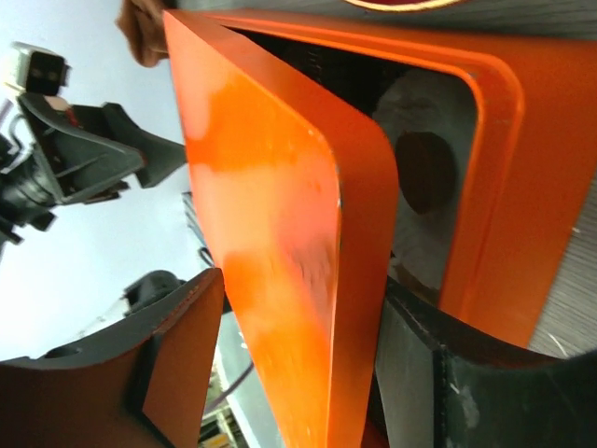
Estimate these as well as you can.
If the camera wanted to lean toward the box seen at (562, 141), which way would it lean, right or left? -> Right
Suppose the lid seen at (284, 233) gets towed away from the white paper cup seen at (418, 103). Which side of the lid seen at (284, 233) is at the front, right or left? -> Left
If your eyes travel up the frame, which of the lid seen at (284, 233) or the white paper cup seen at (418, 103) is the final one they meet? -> The white paper cup
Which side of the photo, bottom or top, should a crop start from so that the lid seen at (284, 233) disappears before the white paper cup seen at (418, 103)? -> Bottom
